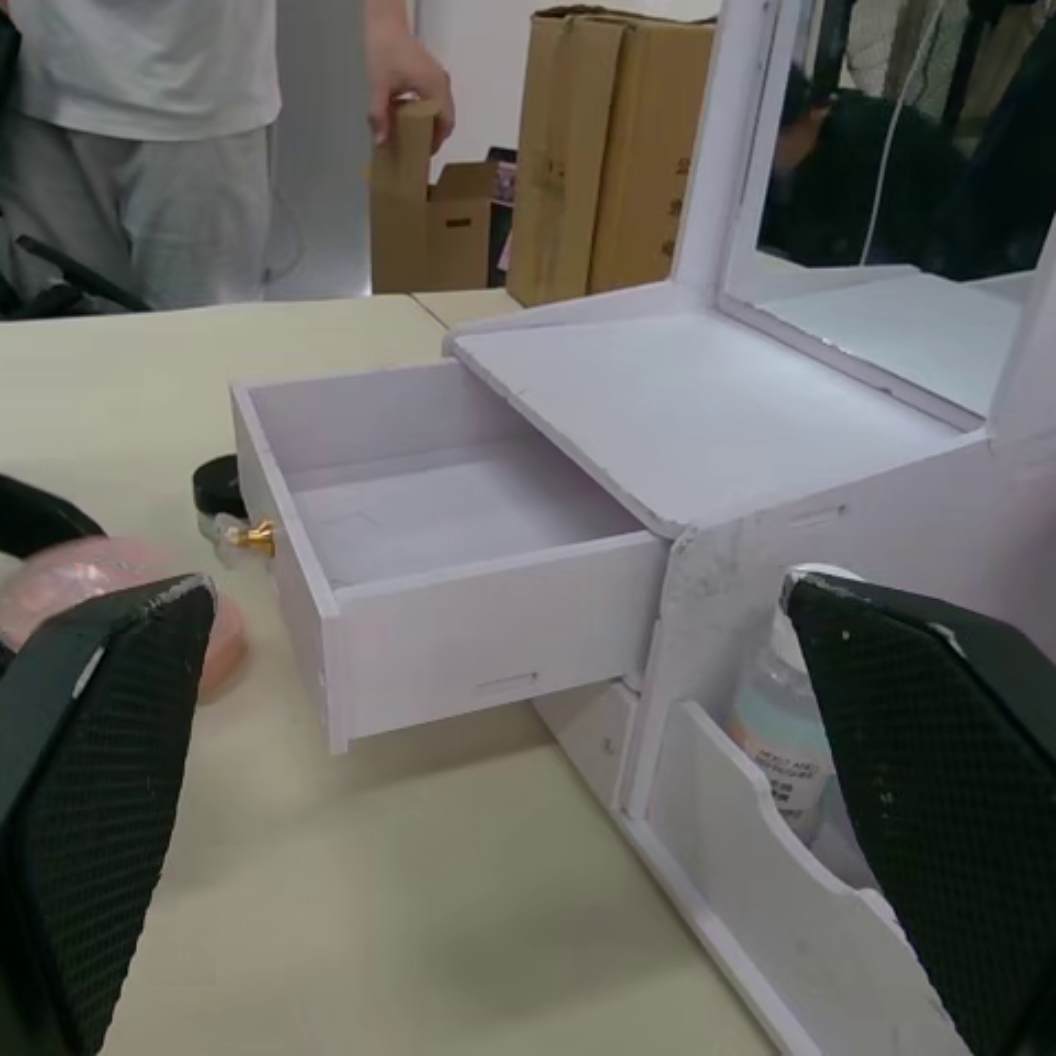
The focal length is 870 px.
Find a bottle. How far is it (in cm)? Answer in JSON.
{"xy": [775, 720], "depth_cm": 22.3}
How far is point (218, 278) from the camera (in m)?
1.197
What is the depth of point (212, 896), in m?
0.261
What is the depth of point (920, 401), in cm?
28.5
